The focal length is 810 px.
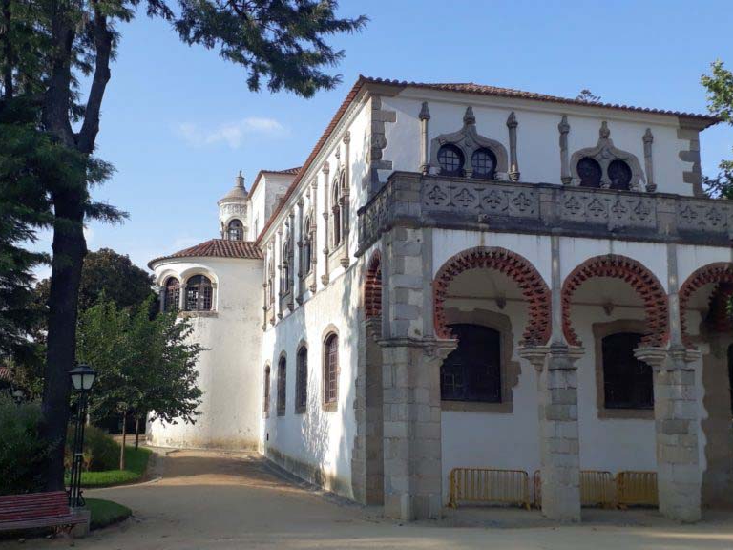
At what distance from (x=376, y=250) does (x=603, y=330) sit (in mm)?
6297

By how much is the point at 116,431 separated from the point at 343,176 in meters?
25.8

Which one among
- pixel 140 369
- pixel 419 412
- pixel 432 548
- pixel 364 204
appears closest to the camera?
pixel 432 548

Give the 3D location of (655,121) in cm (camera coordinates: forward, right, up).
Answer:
(1946, 684, 363)

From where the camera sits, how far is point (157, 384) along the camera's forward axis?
21.5 m

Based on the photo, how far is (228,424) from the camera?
29.8m

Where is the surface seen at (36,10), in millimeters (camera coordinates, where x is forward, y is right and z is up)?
(14799, -6149, 4941)

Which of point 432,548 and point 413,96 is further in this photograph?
point 413,96

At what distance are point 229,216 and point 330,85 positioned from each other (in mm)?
26712

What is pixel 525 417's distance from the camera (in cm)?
1783

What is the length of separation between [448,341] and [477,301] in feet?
13.9

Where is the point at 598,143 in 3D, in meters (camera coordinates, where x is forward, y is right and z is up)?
(18.96, 5.38, 3.04)

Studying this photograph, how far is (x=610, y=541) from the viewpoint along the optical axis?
11806mm

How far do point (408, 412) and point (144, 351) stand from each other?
10.7 metres

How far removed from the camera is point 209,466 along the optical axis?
929 inches

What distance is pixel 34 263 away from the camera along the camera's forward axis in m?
14.4

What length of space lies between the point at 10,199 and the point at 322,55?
7.01 metres

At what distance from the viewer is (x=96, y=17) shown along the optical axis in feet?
49.7

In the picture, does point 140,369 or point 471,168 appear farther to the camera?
point 140,369

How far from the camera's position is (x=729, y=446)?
18.4m

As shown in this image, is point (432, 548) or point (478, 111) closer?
point (432, 548)

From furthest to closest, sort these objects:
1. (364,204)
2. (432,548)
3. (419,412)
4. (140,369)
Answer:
1. (140,369)
2. (364,204)
3. (419,412)
4. (432,548)

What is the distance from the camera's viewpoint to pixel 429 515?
13.3 metres
